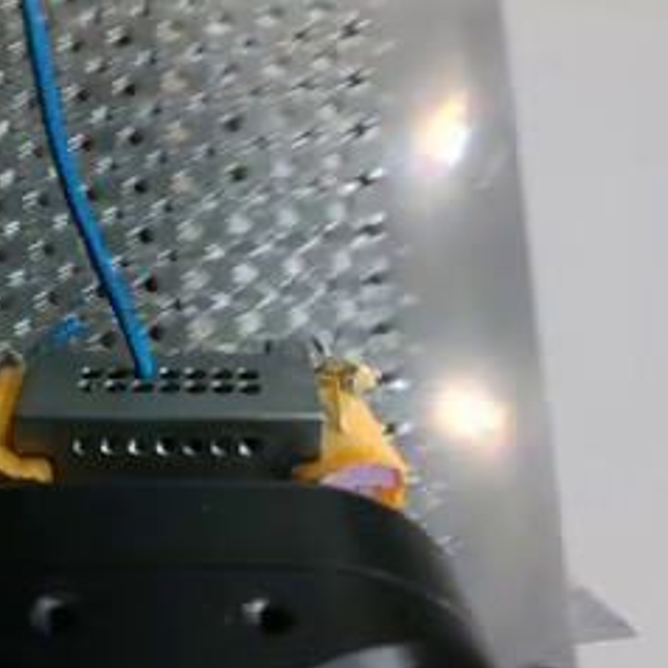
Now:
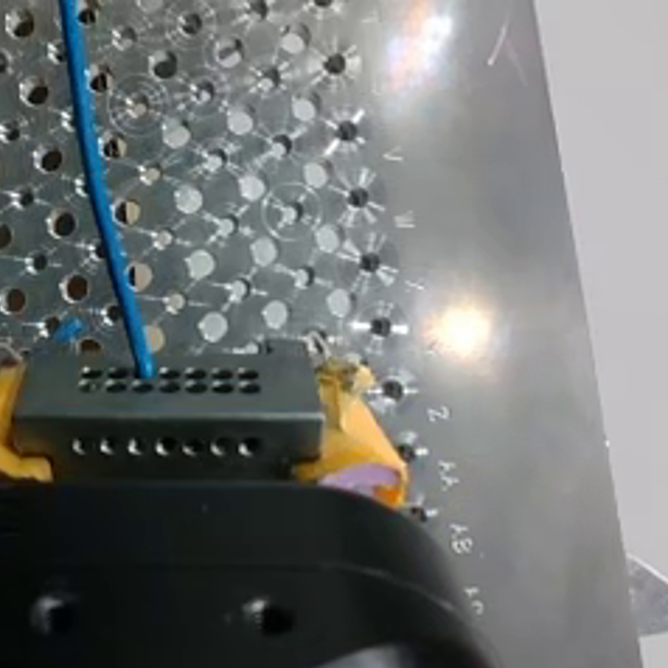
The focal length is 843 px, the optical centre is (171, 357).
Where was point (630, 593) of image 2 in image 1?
[569, 605]
